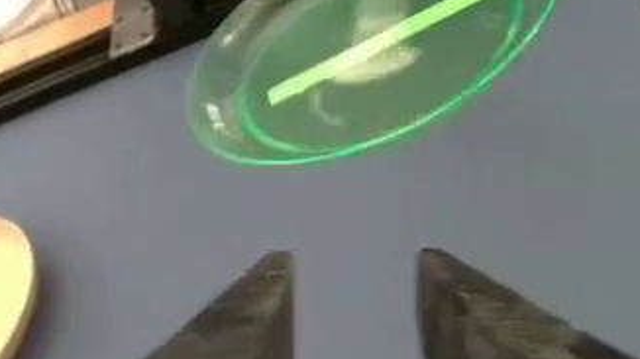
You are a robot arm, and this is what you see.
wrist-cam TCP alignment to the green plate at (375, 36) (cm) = right: 1.8; up: 1.6
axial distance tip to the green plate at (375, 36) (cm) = 18.3
